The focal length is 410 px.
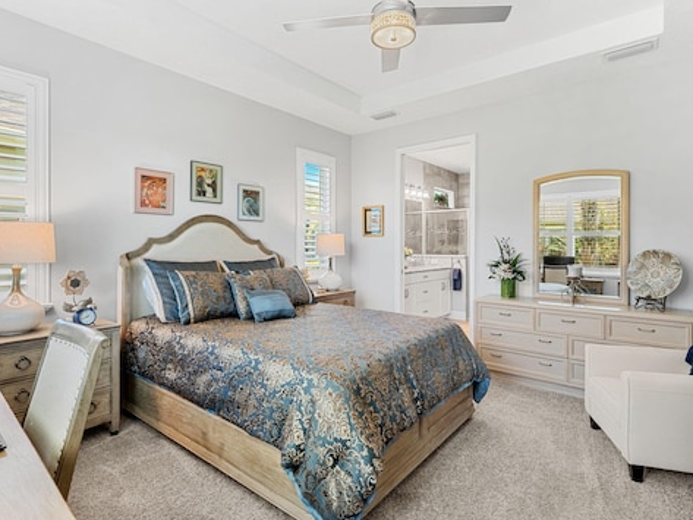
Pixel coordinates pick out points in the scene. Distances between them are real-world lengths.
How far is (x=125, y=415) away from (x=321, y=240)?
2.51 metres

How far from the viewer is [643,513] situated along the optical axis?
2036 mm

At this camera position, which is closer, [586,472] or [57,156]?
[586,472]

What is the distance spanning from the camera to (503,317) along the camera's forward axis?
152 inches

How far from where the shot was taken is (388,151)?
506 centimetres

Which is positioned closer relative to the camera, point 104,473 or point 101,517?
point 101,517

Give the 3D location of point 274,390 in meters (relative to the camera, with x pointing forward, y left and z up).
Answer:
(1.99, 0.35, -0.63)

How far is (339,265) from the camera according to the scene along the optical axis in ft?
17.3

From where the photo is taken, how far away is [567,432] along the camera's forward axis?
2852 millimetres

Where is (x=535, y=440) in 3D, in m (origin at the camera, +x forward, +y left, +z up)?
(2.75, -1.23, -1.17)

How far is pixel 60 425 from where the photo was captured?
3.89ft

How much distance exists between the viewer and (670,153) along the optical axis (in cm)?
340

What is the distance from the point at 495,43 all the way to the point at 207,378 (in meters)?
3.33

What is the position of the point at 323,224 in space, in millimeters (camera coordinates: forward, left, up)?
(5039, 299, 441)

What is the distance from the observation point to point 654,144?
3467 millimetres

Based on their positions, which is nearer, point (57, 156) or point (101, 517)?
point (101, 517)

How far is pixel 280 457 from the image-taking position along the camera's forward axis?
1.92 m

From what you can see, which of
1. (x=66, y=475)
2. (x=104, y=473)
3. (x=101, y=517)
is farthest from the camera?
(x=104, y=473)

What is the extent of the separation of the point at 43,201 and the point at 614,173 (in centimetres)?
454

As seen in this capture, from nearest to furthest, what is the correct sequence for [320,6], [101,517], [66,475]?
[66,475] < [101,517] < [320,6]

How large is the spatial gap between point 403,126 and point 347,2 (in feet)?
7.43

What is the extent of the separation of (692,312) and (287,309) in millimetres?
3093

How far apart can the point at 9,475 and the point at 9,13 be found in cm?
304
